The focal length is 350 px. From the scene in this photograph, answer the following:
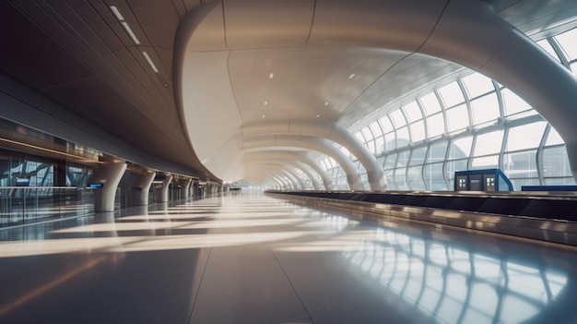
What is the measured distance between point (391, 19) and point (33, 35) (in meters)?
9.12

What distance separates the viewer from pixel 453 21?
1130cm

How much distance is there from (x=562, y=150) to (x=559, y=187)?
24.4 feet

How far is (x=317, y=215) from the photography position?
13711 millimetres

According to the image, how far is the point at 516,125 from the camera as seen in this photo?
18.3 metres

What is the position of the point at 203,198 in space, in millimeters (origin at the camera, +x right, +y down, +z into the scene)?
(-10733, 4641, 43781)

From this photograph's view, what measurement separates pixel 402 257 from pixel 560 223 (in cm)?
316

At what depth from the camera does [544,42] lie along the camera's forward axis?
15523 millimetres

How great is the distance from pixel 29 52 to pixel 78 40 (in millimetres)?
961

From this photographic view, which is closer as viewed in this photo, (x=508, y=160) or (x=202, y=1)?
(x=202, y=1)

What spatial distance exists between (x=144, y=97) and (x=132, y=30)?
13.2ft

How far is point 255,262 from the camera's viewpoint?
15.5 ft

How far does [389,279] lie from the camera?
376 cm

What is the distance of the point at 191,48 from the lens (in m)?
9.29

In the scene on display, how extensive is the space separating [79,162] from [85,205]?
587 cm

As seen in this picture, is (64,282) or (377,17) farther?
(377,17)

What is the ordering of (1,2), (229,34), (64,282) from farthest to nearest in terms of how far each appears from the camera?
(229,34) > (1,2) > (64,282)

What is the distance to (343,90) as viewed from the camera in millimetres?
20516

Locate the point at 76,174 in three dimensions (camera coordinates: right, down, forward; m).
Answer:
(-14.38, 0.81, 23.53)

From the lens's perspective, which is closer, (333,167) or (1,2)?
(1,2)

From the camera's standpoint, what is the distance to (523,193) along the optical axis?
27.0 ft

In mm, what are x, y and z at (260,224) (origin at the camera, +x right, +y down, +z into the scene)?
(-830, 1850, 10266)

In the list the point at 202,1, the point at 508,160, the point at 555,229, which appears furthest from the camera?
the point at 508,160
